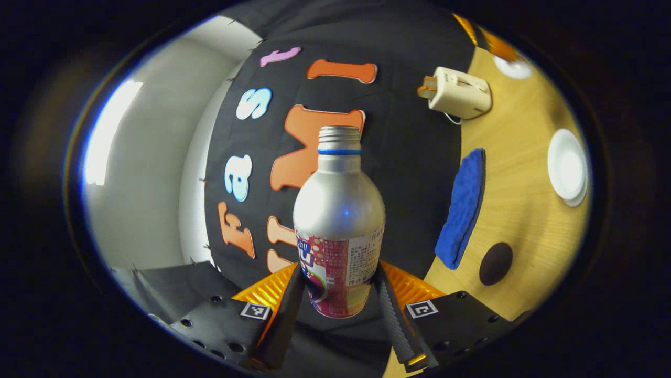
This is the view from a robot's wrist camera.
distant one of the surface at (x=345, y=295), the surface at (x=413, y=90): The surface at (x=413, y=90)
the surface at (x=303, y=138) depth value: 61.4 centimeters
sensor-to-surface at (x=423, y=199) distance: 51.4 centimeters
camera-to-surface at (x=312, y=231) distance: 9.4 centimeters
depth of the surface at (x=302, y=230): 10.0 centimeters
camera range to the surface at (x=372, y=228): 9.6 centimeters
